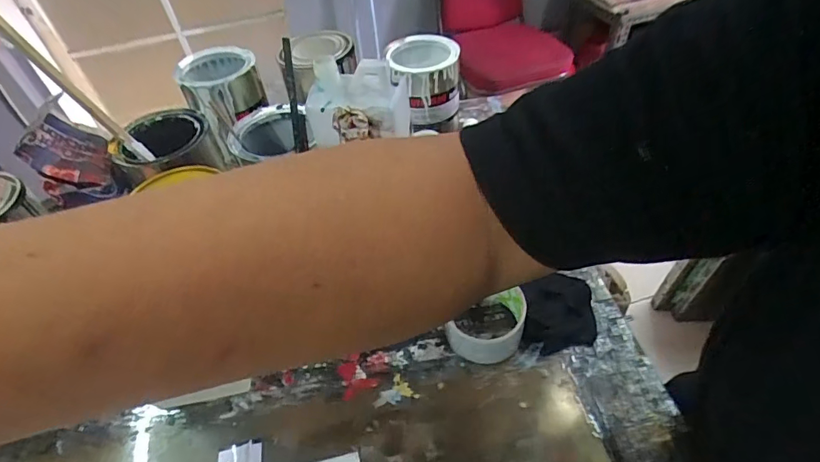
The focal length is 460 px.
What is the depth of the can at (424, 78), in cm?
67.1
